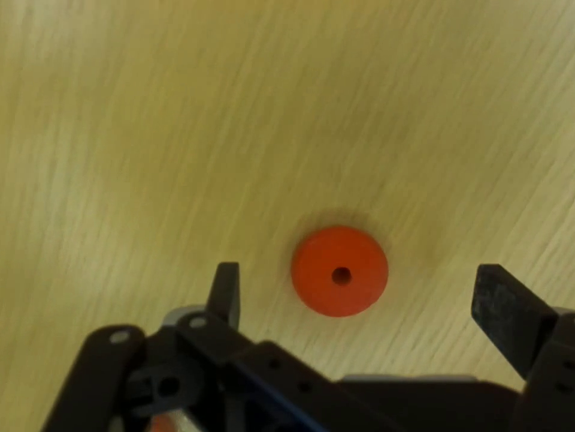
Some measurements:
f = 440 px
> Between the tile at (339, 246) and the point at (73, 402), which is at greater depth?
the tile at (339, 246)
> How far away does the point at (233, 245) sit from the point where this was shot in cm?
17.7 centimeters
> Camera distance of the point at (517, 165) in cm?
17.0 centimeters
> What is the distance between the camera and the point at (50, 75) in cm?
15.6 centimeters
